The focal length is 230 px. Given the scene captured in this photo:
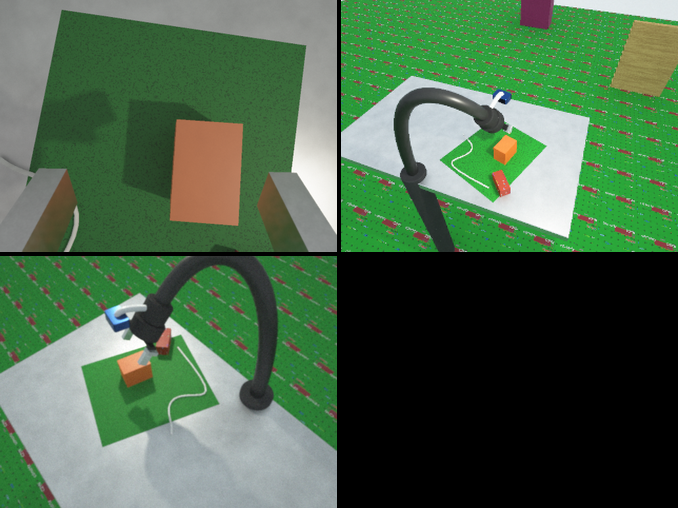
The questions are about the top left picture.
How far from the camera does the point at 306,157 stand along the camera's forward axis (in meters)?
0.245

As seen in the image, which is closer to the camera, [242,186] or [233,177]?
[233,177]

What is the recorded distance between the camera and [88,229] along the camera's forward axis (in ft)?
0.794

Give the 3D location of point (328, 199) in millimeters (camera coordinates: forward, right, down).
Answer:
(242, 171, 78)

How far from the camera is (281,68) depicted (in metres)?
0.253

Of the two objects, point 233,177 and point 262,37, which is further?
point 262,37

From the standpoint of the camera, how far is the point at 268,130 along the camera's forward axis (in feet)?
0.813

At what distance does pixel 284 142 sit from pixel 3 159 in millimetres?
305

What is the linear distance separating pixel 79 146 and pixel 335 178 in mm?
279

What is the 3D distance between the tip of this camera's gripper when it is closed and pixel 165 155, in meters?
0.146

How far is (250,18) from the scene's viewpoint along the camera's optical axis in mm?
258

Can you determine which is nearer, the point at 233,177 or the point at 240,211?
the point at 233,177

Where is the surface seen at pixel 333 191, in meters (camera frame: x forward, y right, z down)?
(0.242, 0.176, 0.071)

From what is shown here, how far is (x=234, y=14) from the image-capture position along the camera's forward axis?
259mm

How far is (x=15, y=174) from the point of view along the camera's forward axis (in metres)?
0.248

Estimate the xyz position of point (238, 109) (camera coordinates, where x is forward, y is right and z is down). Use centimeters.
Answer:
(25.0, 7.7, -1.8)

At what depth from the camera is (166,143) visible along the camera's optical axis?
0.814ft

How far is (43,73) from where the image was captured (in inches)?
10.08

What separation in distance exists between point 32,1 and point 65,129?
0.155 metres

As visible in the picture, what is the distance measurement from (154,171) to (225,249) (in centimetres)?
11.1

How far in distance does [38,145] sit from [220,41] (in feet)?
0.764

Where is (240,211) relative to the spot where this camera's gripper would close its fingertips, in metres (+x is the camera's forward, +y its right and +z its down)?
(0.140, 0.076, 0.064)

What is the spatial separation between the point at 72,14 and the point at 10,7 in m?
0.074

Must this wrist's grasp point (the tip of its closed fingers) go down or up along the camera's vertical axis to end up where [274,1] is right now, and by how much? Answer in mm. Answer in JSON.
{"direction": "up", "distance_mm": 169}

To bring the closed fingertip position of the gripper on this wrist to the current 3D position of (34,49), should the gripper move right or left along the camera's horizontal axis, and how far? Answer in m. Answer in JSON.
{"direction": "left", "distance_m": 0.152}
